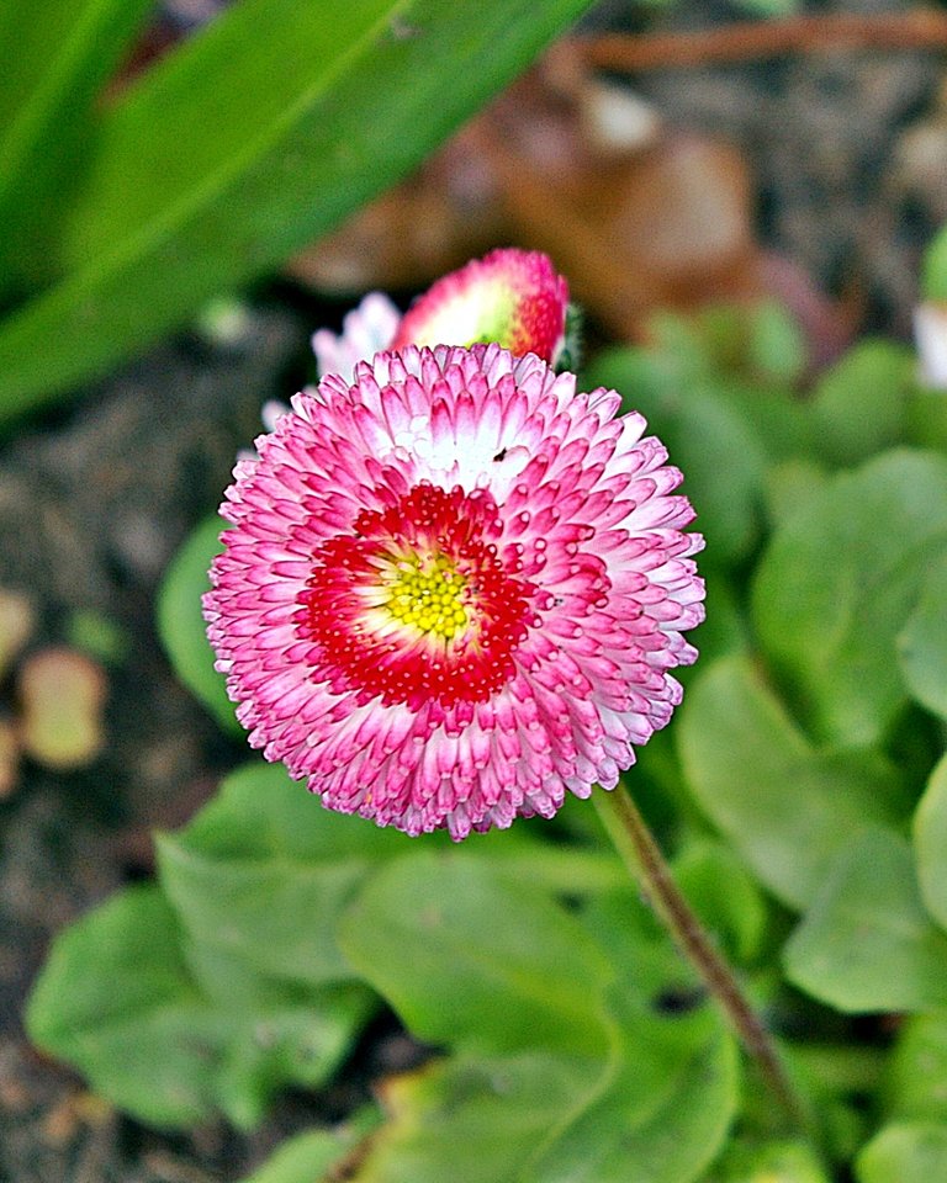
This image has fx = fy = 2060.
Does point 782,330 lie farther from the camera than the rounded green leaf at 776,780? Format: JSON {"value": true}
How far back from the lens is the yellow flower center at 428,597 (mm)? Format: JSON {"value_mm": 165}
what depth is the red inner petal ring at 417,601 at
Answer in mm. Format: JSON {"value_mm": 165}
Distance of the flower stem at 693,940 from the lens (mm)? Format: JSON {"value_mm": 196}
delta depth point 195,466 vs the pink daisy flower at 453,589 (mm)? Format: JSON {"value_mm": 137}
